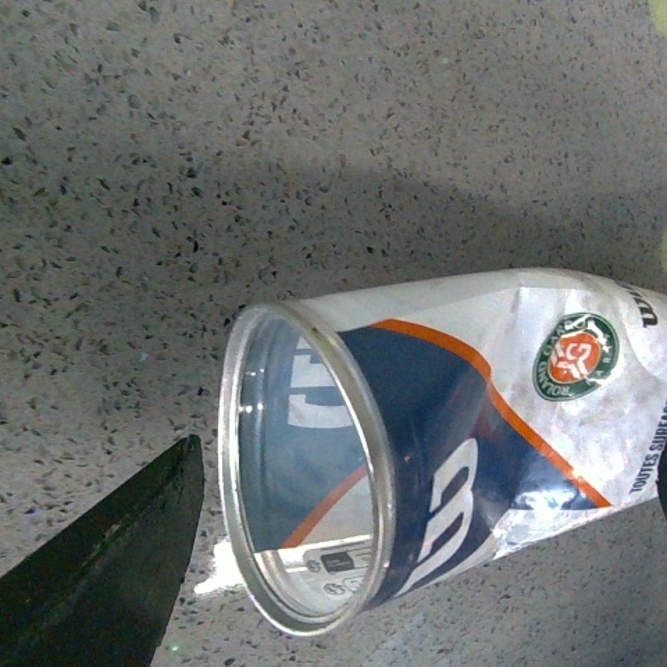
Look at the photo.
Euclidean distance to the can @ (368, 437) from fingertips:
12 mm.
